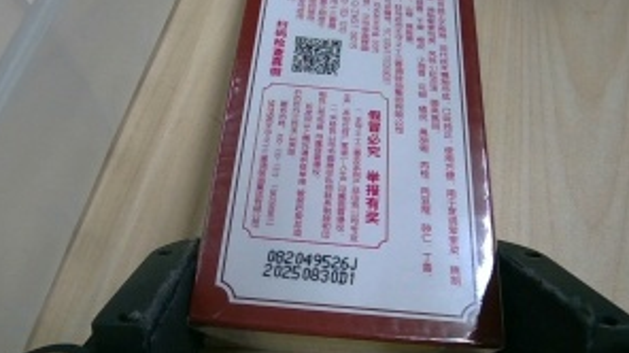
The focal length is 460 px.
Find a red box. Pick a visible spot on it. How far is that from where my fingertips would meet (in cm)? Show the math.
Where the fingertips would meet: at (341, 273), depth: about 11.4 cm
Red box: at (349, 243), depth: about 8.0 cm
Forward = object depth - fingertip depth = 8.0 - 11.4 = -3.4 cm
Right of the fingertips: about -0.1 cm
Down from the fingertips: about -0.7 cm
Straight-line distance = sqrt(forward^2 + right^2 + down^2) = sqrt((-3.4)^2 + (-0.1)^2 + (-0.7)^2) = 3.5 cm
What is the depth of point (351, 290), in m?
0.077
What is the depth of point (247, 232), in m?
0.081
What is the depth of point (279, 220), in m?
0.082
